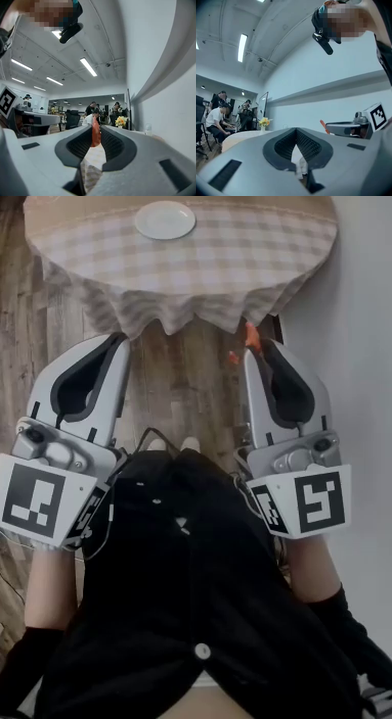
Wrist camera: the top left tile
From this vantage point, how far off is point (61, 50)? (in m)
1.931m, roughly.
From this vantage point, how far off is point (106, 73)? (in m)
3.379m, roughly.
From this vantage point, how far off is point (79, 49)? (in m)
1.981m, roughly.
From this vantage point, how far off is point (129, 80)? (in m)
1.983m, roughly.
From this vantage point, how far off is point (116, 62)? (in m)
2.314m, roughly.
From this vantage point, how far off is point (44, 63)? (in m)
2.593m, roughly.
